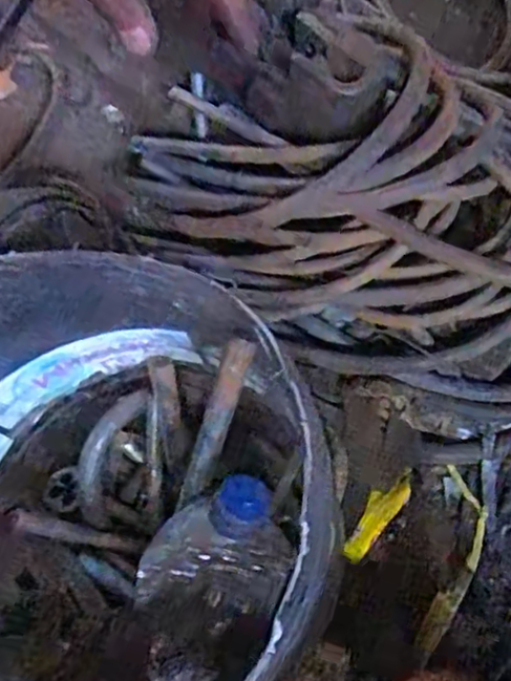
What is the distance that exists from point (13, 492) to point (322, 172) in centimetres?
33.4

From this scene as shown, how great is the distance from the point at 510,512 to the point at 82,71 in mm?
638

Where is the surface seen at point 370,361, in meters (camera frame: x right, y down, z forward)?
(0.101, 0.020, 0.559)

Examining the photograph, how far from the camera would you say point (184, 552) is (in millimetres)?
422

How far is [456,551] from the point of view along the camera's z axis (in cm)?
51.2

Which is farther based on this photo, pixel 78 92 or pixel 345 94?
pixel 78 92

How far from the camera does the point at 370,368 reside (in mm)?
563

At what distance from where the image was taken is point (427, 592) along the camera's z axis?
19.79 inches

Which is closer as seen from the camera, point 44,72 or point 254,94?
point 254,94

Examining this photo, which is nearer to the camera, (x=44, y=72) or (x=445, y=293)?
(x=445, y=293)

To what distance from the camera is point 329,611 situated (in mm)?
519

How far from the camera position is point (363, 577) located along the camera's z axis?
1.717 feet

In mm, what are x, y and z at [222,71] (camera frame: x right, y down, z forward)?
(-22, -232, 629)

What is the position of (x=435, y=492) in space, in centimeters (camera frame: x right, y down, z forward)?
(16.0, 13.6, 55.4)

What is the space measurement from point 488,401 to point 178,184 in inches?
13.62

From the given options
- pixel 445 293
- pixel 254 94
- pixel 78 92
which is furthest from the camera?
pixel 78 92

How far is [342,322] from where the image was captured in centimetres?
59.8

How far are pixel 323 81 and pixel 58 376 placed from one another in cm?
30.2

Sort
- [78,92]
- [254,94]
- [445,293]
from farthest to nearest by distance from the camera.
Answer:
[78,92], [254,94], [445,293]

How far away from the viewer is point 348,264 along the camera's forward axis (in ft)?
1.800

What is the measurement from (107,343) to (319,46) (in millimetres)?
296

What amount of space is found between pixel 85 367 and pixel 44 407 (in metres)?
0.043

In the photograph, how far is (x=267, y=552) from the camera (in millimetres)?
421
